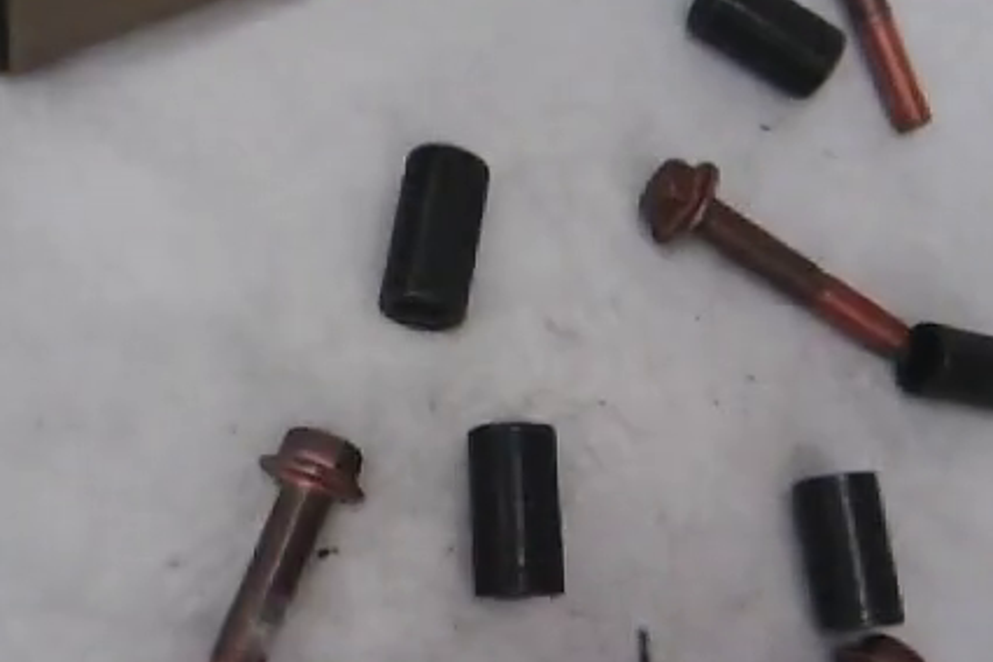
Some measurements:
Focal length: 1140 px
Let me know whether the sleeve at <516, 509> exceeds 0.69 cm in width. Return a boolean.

True

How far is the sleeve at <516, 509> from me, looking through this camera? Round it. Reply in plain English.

I'd say 22 cm.

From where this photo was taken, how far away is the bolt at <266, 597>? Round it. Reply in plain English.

It's about 20 cm away.

